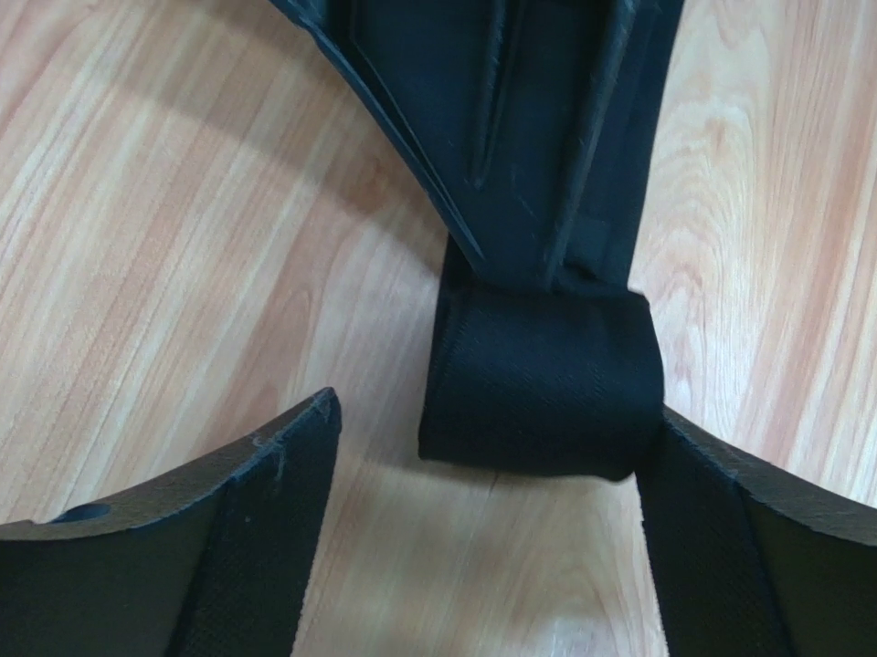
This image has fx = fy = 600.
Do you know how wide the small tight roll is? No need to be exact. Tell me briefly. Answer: 51 millimetres, roughly.
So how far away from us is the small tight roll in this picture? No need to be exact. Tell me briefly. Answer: 128 millimetres from the camera.
